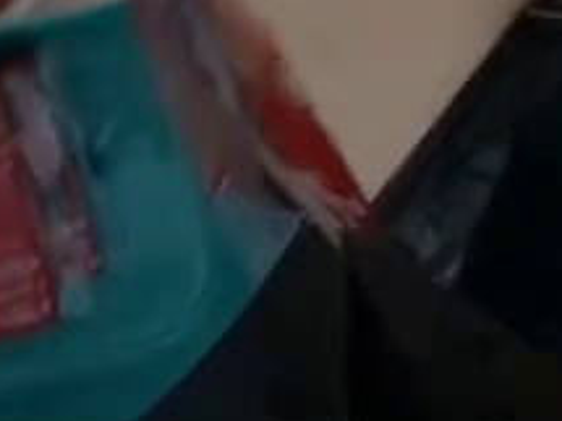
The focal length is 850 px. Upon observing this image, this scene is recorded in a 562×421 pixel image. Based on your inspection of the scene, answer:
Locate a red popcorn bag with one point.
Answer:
(213, 35)

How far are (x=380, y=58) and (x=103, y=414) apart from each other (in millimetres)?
210

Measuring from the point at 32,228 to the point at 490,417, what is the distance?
0.307 metres

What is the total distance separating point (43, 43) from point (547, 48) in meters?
0.235

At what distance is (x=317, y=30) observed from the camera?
399mm

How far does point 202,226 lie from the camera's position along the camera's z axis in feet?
1.262

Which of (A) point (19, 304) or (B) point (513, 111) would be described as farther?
(B) point (513, 111)

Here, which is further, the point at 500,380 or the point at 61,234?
the point at 61,234

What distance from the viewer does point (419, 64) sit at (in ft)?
1.373

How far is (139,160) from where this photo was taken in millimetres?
367

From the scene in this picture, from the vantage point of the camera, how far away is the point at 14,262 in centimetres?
34.7

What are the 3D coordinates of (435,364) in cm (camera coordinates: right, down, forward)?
(1.2, 1.2, 7.0)

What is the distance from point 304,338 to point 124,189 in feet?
0.995

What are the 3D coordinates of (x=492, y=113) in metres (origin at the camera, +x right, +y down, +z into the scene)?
(0.108, -0.050, 0.432)

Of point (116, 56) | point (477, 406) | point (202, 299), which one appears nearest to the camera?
point (477, 406)

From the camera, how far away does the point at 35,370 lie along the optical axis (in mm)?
384

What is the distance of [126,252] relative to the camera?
1.239 ft

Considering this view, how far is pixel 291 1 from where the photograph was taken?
15.42 inches
